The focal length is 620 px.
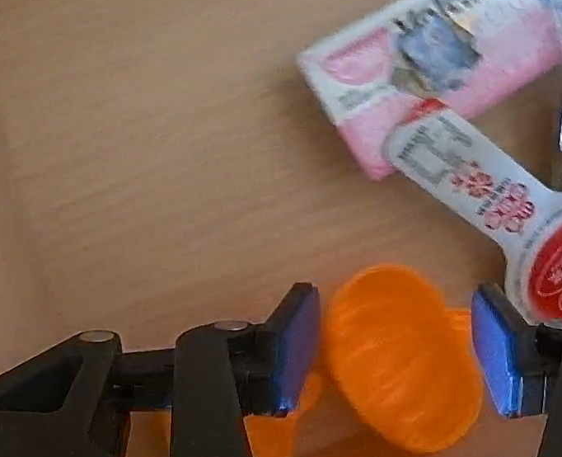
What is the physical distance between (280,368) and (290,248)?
93mm

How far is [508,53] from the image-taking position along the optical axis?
0.616 ft

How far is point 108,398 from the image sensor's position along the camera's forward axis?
87mm

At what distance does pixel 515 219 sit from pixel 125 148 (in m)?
0.125

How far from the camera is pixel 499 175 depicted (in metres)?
0.187

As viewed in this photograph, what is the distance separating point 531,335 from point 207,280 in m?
0.113

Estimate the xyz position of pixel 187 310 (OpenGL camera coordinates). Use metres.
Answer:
(-0.030, -0.026, -0.194)

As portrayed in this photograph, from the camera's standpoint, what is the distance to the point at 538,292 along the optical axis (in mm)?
198

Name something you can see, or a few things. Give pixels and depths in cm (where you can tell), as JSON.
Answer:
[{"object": "open wooden drawer", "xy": [129, 35], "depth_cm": 18.4}, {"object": "pink Volcano box", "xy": [434, 51], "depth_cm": 18.3}, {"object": "orange plastic cup", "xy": [401, 389]}]

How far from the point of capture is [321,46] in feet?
0.584

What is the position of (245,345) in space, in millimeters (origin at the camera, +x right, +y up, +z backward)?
(-6, -20, -106)

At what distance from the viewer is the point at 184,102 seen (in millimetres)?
188

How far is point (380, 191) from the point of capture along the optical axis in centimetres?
19.9

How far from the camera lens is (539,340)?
100mm
